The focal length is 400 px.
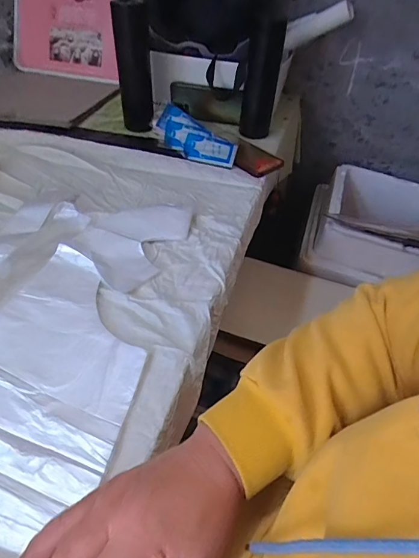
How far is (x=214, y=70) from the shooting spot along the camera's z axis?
0.77 m

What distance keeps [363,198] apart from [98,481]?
88.7cm

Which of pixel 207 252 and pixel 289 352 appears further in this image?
pixel 207 252

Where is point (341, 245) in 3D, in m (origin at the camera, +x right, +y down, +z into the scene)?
(0.280, -0.072, 0.857)

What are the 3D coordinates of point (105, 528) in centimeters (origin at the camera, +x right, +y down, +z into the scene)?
(-6.7, 16.1, 26.1)

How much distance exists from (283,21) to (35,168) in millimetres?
487

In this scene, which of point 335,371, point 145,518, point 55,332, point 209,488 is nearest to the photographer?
point 145,518

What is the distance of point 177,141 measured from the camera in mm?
728

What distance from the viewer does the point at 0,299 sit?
1.618ft

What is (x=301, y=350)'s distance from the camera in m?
0.33

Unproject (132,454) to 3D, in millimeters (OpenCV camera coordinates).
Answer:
(-70, 162, 371)

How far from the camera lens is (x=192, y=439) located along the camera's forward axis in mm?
308

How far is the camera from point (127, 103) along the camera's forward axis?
77.4 cm

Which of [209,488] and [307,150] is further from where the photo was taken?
[307,150]

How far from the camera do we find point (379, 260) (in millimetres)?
835

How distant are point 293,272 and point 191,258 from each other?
37.9 cm

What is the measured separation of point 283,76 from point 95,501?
0.87 metres

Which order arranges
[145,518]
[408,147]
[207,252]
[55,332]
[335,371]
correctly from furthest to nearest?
[408,147]
[207,252]
[55,332]
[335,371]
[145,518]

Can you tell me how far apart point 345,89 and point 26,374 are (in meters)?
0.82

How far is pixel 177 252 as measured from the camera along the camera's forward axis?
22.17 inches

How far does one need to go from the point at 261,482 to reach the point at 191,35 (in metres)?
0.83

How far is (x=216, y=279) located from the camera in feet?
1.73
